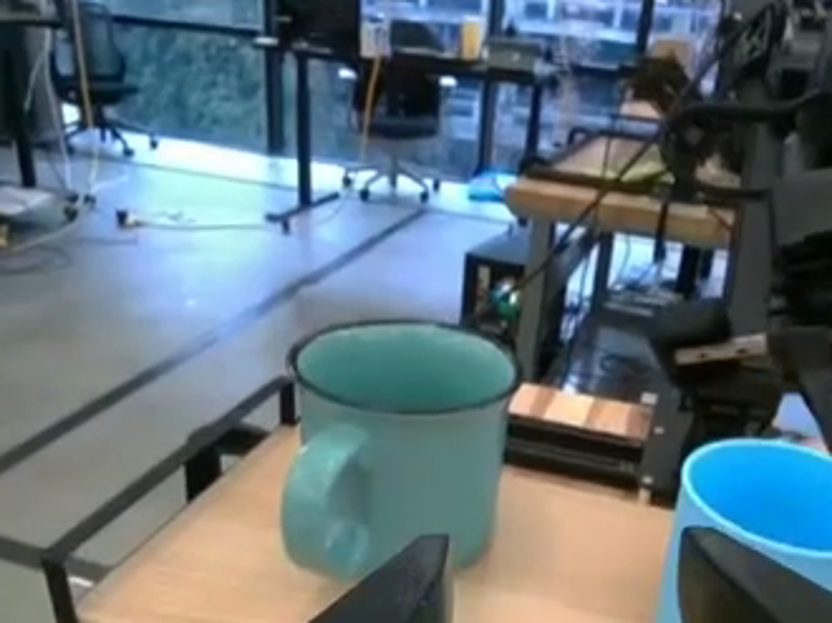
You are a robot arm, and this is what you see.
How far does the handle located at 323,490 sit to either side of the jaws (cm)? left by 7.9
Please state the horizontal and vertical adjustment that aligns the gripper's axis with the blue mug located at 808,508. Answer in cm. right by 12.8, then down by 9.8
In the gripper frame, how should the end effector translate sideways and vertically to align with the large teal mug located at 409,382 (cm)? left by 5.1, then down by 6.6
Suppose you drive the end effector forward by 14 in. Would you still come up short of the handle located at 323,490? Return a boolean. False
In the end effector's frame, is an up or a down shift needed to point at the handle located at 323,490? down
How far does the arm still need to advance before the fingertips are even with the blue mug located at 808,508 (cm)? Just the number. 22.3
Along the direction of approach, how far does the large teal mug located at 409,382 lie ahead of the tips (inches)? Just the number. 12.0
